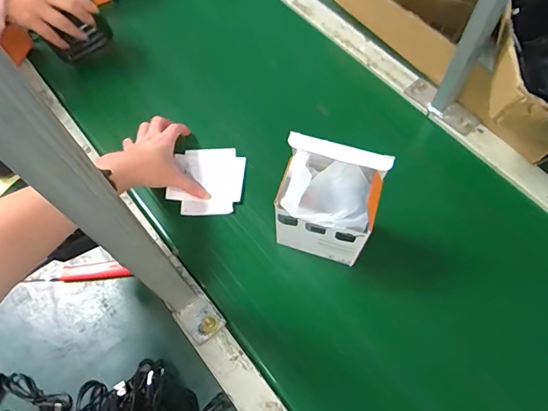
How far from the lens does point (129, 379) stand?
1.383ft

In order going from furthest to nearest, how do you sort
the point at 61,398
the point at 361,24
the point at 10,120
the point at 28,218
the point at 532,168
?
the point at 361,24
the point at 532,168
the point at 61,398
the point at 28,218
the point at 10,120

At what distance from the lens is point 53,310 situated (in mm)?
457

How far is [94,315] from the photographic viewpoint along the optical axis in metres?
0.45

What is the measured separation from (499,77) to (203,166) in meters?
0.38

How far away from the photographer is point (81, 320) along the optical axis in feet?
1.48

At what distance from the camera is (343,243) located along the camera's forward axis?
41.9cm

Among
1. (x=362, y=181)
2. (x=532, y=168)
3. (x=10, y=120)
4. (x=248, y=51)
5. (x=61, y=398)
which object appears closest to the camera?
(x=10, y=120)

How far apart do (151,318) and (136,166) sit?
0.569ft

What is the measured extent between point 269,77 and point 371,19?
0.666ft

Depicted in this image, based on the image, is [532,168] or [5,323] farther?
[532,168]

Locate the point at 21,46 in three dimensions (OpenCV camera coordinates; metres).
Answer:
(-0.400, -0.253, 0.624)

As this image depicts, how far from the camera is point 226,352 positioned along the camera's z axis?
43.3 centimetres

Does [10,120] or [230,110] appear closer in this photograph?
[10,120]

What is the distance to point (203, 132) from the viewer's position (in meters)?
0.76

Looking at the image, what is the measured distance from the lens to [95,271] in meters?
0.47

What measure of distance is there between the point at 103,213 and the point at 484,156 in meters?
0.49

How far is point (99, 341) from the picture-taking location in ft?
1.44

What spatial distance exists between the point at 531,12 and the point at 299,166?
34.6 centimetres

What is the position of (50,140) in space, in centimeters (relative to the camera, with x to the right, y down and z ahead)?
(-10.2, -3.0, 17.9)

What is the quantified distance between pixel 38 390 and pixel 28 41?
53.6 cm

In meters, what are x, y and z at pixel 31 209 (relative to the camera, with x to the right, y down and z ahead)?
(-0.179, 0.003, 0.292)

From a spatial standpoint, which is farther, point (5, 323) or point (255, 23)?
point (255, 23)
